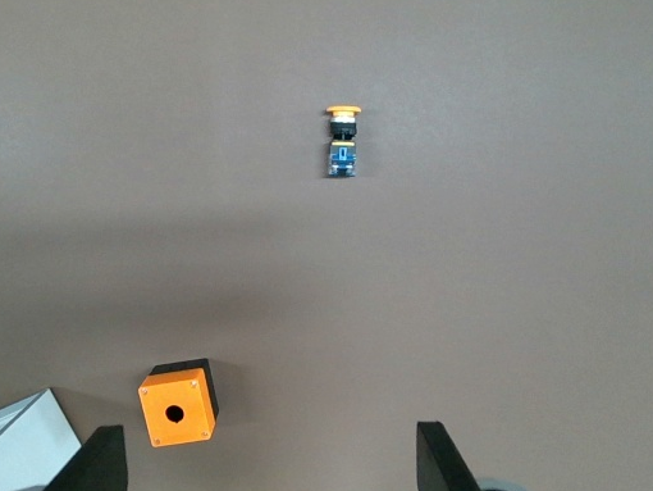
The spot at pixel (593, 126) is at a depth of 23.3 inches.
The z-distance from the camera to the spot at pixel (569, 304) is 24.8 inches.
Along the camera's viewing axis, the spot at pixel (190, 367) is 24.0 inches out.
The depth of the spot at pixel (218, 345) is 24.5 inches.
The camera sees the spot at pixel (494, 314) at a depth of 24.8 inches.
